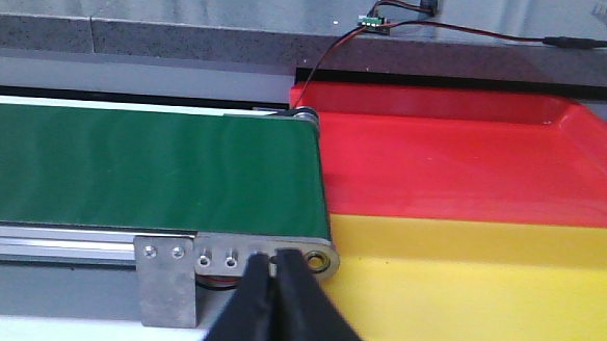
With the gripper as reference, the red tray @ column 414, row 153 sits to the right.
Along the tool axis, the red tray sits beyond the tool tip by 386 mm.
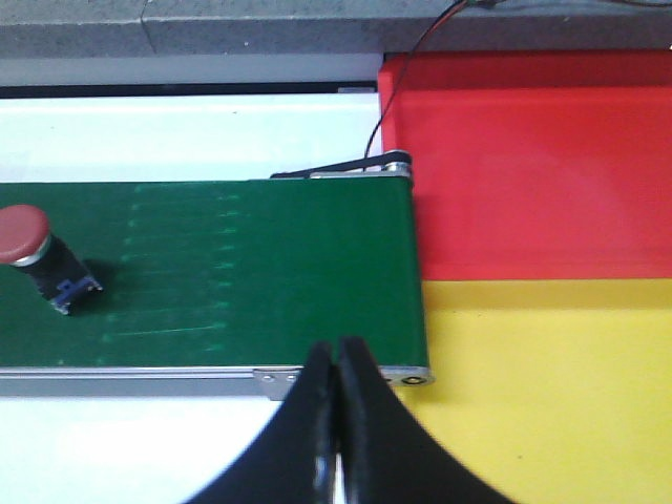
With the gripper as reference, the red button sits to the left.
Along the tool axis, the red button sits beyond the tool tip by 192 mm.
